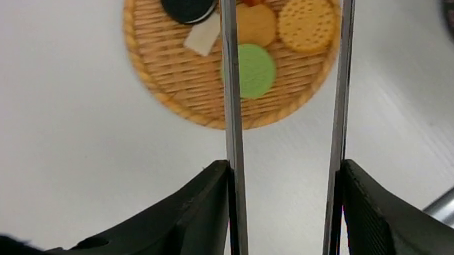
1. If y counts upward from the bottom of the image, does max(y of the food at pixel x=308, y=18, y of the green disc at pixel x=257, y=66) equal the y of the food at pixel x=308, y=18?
yes
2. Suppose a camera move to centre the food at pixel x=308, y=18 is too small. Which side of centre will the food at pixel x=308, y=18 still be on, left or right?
right
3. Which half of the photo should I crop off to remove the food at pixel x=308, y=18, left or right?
right
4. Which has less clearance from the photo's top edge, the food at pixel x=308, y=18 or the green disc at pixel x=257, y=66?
the food
